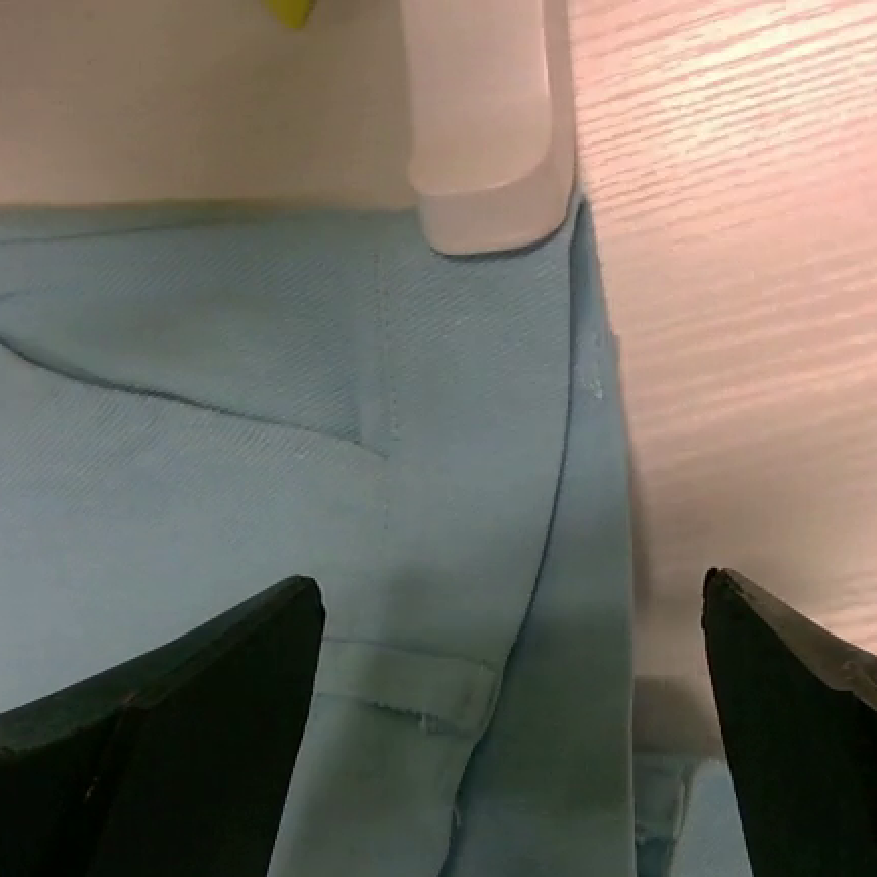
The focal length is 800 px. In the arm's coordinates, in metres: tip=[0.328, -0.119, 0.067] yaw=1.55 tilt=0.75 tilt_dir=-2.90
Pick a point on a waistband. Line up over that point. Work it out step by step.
Waistband: pixel (465, 445)
Where the gripper would land: (555, 544)
Error right in the image: about -0.021 m
Error up in the image: about 0.023 m
Image right, in the arm's axes = (cos(yaw), sin(yaw)) = (cos(1.55), sin(1.55)) = (0.021, 1.000)
Image up, in the arm's axes = (-sin(yaw), cos(yaw)) = (-1.000, 0.021)
Move = error right * image right + error up * image up = -0.021 * (0.021, 1.000) + 0.023 * (-1.000, 0.021) = (-0.023, -0.021) m
New position = tip + move = (0.328, -0.119) + (-0.023, -0.021) = (0.305, -0.140) m
Distance to move = sqrt((-0.023)^2 + (-0.021)^2) = 0.031 m
Already lined up (within 0.02 m)? 0.031 >= 0.02, so no
